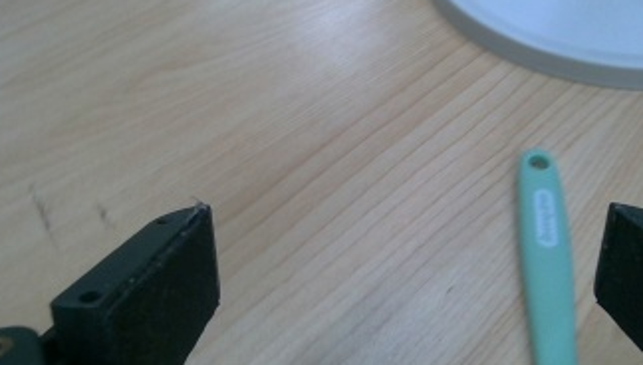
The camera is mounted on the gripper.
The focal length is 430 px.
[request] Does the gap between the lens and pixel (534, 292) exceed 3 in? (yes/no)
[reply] Yes
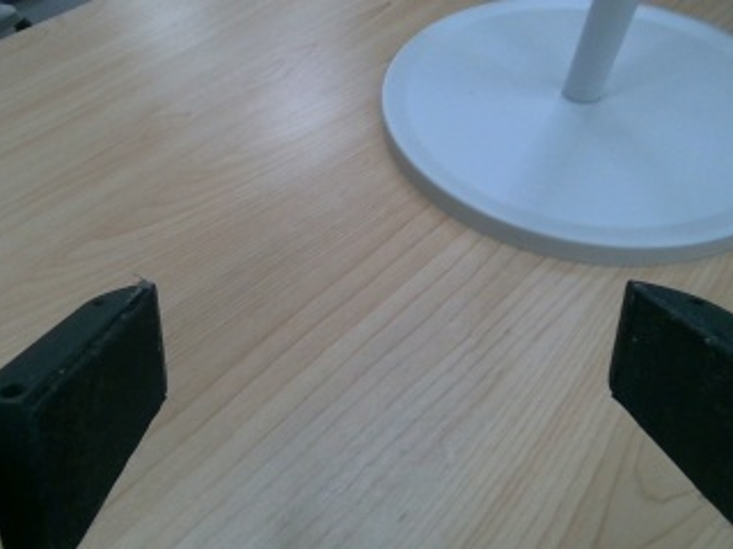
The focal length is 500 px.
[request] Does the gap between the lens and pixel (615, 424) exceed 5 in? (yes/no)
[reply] Yes
